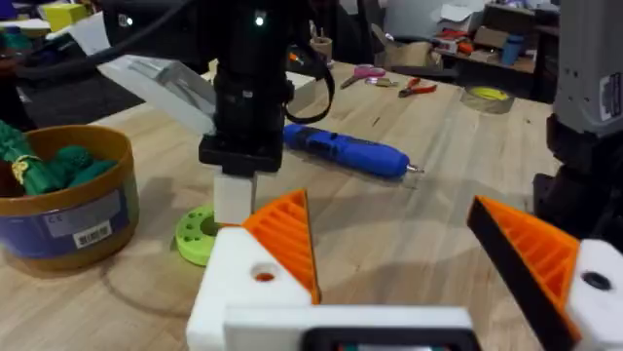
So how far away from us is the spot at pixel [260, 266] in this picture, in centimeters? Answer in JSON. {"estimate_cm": 13}
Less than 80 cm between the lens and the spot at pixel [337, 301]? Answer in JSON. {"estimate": true}
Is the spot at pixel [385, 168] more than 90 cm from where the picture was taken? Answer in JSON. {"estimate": false}
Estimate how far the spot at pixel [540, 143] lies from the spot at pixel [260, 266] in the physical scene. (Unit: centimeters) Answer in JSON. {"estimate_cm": 69}
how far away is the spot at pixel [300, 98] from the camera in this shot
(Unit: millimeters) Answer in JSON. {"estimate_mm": 698}
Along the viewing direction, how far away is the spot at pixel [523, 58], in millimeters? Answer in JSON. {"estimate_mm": 1900}
